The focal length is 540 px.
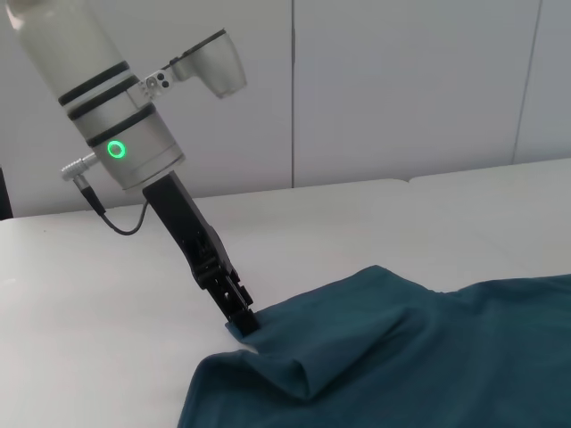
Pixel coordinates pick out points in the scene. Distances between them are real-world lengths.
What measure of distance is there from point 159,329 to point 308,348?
0.147 metres

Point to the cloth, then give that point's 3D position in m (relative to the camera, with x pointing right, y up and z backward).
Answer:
[401, 358], at (0.093, -0.120, -0.456)

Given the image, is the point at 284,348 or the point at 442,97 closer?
the point at 284,348

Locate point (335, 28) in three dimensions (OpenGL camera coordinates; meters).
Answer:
(0.061, 0.257, -0.749)

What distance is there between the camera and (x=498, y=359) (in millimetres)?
458

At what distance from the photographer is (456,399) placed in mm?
416

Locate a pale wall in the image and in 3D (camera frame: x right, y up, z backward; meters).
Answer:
(401, 89), at (0.166, 0.189, -0.815)

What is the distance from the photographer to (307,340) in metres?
0.482

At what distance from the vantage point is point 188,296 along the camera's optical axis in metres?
0.556

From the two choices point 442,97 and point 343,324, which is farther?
point 442,97

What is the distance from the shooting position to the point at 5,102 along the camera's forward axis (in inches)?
27.25

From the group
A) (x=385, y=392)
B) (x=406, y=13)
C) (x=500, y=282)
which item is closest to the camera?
(x=385, y=392)

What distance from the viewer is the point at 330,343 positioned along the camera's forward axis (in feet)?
1.481

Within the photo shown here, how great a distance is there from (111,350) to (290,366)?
0.169 meters

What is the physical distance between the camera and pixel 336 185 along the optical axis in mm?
837

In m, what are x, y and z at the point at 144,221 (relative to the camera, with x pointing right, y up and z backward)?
(-0.197, -0.009, -0.724)

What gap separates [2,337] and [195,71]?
11.98 inches

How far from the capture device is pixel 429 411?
0.406 m

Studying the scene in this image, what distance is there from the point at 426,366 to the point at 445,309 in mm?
85
